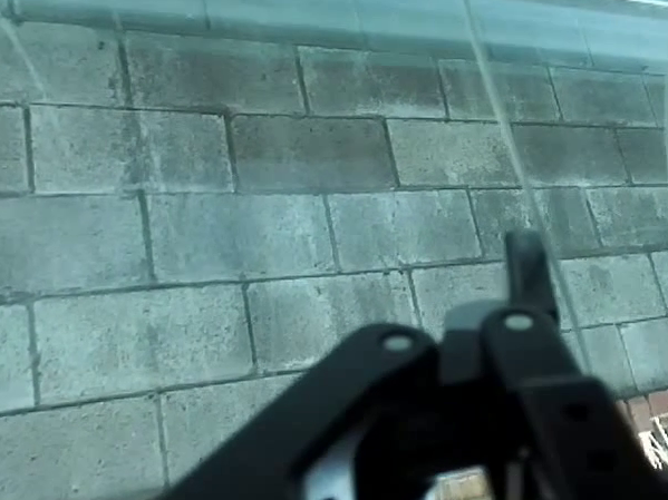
Input: I'm trying to figure out if the spot at 286,428 or the spot at 534,263 is closer to the camera. Which?
Output: The spot at 286,428 is nearer the lens.
Input: is the camera less than 6 cm away from the spot at 327,480
Answer yes or no.
Output: No.
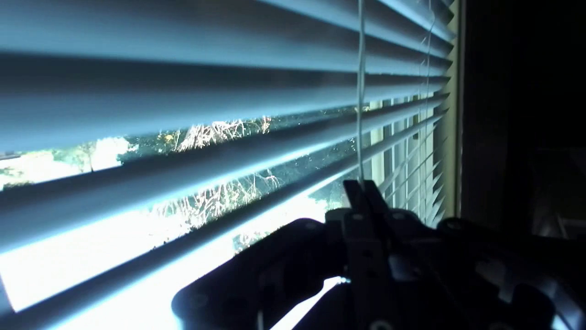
Input: I'm trying to figure out if the spot at 280,312 or the spot at 325,312 is closer to the camera. Which?
Output: The spot at 325,312 is nearer the lens.
Input: is the camera less than 16 cm away from the spot at 362,290
Answer yes or no.
Output: Yes.
